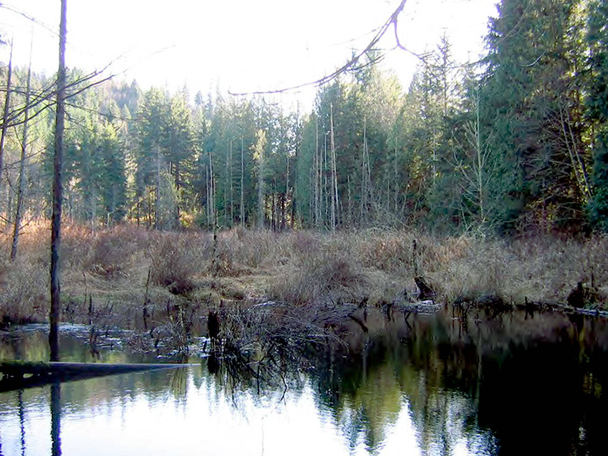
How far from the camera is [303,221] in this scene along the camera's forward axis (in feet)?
163

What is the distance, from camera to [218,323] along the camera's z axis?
11508 millimetres

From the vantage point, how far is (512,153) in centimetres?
2427

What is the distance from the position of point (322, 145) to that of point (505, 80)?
2056cm

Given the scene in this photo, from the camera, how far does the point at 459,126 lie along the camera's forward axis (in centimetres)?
3025

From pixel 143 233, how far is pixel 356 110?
21.7 meters

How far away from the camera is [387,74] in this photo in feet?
159

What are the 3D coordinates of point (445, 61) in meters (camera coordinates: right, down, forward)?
(0.95, -1.12, 3.95)

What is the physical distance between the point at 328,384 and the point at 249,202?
45546mm

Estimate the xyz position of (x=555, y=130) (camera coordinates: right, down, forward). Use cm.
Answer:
(1006, -388, 2348)

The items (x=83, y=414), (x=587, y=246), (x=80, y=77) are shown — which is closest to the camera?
(x=80, y=77)

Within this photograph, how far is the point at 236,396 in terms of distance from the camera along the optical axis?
885 centimetres

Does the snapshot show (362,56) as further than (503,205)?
No

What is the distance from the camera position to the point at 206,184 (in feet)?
183

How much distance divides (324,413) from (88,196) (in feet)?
159

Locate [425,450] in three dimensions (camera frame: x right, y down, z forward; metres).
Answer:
(1.39, 2.54, 6.72)

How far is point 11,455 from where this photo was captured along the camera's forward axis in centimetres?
648

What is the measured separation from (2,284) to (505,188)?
18757 mm

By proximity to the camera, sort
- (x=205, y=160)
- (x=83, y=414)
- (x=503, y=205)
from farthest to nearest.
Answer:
(x=205, y=160)
(x=503, y=205)
(x=83, y=414)

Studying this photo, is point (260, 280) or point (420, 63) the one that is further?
point (260, 280)

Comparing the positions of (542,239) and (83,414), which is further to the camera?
(542,239)

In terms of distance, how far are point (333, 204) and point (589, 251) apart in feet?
65.1

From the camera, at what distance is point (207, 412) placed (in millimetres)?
8172
